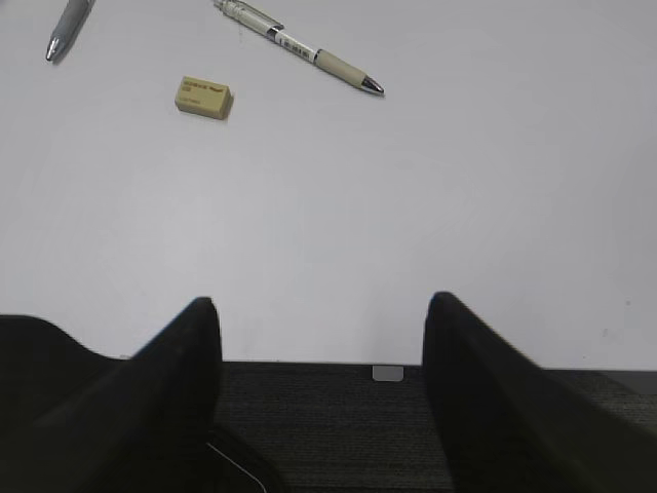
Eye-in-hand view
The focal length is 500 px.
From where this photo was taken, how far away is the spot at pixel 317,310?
30.9 centimetres

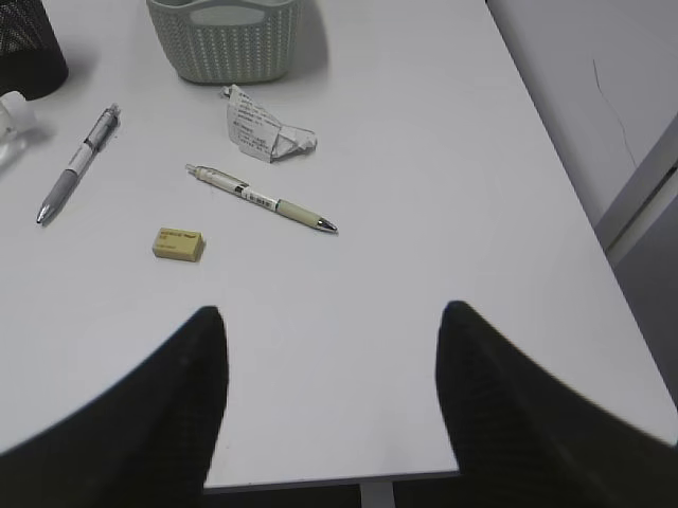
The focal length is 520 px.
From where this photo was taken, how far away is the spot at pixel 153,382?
8.4 centimetres

